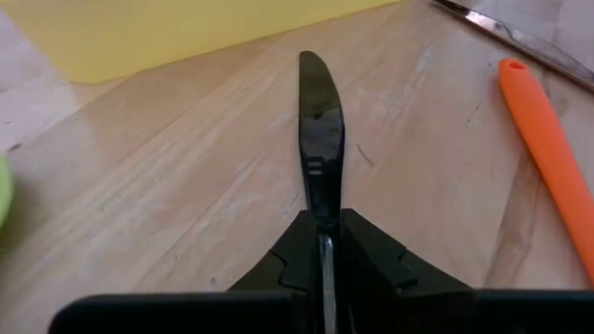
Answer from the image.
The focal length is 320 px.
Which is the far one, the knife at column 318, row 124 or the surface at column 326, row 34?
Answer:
surface at column 326, row 34
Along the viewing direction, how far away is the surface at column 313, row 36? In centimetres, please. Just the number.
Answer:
19.1
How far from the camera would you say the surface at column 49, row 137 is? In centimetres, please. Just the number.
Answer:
14.2
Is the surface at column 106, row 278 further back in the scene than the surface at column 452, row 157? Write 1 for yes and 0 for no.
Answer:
0
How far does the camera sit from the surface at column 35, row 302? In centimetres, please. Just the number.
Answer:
9.8
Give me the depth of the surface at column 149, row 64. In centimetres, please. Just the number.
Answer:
17.4
